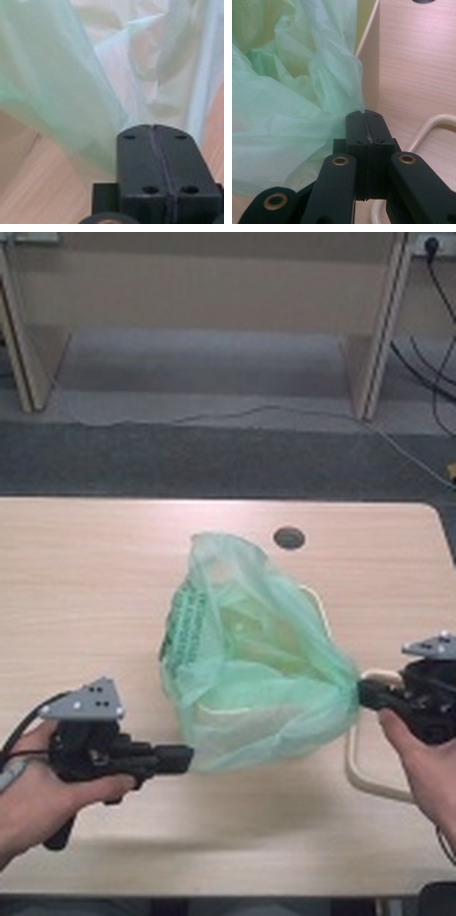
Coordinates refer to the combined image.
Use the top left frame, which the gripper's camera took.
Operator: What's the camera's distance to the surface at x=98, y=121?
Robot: 12.9 cm.
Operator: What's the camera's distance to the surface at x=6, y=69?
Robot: 10.9 cm.
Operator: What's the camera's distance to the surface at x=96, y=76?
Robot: 12.4 cm.
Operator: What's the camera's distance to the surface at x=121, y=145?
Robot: 11.1 cm.
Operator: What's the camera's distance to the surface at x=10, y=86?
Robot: 11.2 cm.
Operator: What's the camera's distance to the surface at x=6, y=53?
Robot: 10.6 cm.
